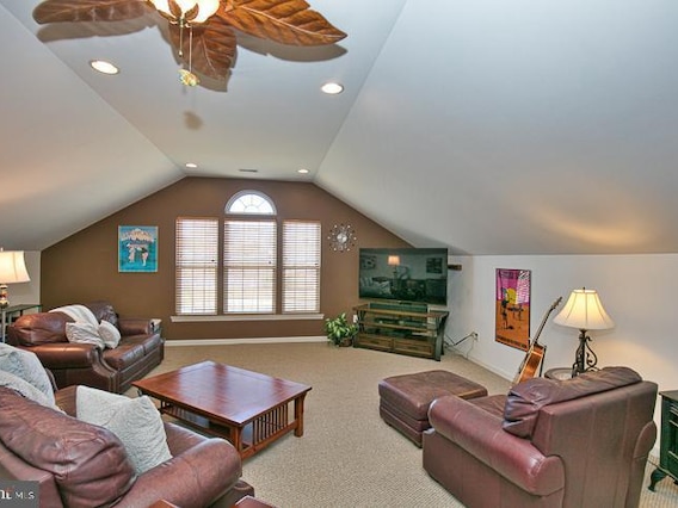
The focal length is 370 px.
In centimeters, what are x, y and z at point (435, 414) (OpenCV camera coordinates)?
(62, 103, 239)

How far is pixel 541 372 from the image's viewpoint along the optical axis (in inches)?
152

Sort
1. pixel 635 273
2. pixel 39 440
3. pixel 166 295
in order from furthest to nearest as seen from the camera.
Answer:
1. pixel 166 295
2. pixel 635 273
3. pixel 39 440

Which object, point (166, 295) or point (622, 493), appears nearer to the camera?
point (622, 493)

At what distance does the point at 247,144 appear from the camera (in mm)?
4263

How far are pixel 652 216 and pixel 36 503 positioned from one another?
3.52 meters

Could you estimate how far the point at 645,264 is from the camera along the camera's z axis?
9.84 ft

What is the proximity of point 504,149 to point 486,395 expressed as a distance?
2034 mm

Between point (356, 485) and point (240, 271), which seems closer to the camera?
point (356, 485)

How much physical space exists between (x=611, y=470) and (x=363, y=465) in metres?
1.53

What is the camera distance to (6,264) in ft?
12.1

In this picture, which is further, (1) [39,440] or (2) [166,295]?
(2) [166,295]

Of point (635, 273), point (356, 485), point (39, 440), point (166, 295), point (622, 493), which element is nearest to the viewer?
point (39, 440)

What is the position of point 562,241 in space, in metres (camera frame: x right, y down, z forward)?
(2.13, -0.12, 3.53)

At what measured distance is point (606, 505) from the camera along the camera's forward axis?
2.00 metres

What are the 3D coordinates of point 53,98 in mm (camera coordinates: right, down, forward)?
(-2126, -1158, 2767)

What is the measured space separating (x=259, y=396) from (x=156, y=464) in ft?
4.55

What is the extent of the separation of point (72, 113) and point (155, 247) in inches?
131

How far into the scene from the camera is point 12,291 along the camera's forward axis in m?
5.34

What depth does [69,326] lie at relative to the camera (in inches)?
156

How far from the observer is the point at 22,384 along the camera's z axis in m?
1.87

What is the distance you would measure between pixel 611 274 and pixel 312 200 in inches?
176

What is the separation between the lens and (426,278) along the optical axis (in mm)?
5738
